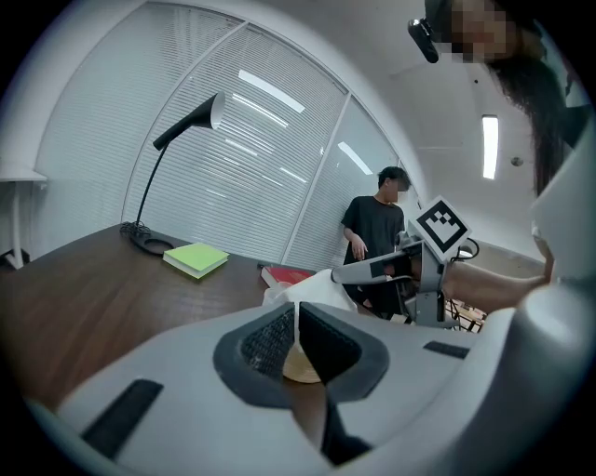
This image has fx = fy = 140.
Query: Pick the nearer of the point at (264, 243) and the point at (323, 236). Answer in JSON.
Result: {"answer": "point at (264, 243)"}
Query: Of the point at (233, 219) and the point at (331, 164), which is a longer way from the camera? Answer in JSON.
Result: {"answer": "point at (331, 164)"}
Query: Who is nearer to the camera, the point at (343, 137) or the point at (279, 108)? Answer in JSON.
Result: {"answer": "point at (279, 108)"}
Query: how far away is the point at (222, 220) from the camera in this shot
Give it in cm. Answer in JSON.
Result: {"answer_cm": 74.8}
